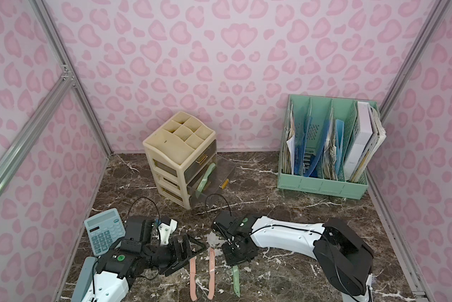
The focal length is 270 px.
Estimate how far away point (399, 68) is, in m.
0.970
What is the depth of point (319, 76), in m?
1.002
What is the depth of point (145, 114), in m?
1.121
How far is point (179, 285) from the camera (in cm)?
85.9
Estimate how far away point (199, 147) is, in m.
0.898
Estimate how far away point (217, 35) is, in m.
0.898
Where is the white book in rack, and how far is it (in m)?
(369, 132), 0.925 m
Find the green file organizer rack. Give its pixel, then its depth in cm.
(326, 142), 95.2 cm
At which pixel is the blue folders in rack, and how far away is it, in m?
(302, 134), 0.986 m
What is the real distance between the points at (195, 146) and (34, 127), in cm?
46.7
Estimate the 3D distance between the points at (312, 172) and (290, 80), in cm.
35.9
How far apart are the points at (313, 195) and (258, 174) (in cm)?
23.9
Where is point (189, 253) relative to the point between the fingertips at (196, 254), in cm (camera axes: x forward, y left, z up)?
-9.9, 0.8, 3.3
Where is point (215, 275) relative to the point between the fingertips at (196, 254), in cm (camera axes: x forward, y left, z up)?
10.3, -5.3, -10.1
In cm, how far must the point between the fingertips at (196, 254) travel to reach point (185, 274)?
15.4
